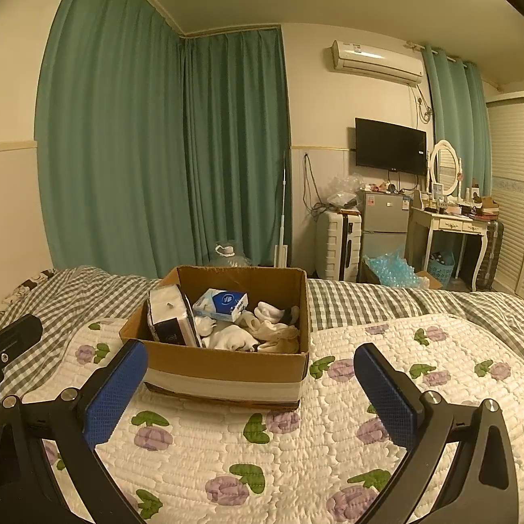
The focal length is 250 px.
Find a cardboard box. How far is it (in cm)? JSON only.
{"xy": [268, 381], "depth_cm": 25.8}
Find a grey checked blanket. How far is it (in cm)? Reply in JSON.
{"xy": [67, 299], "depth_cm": 48.4}
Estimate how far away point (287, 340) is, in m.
0.339
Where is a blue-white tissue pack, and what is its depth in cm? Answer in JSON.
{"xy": [219, 304], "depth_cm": 37.8}
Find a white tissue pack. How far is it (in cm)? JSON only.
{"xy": [170, 317], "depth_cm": 28.5}
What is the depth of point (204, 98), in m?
1.653
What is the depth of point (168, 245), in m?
1.688
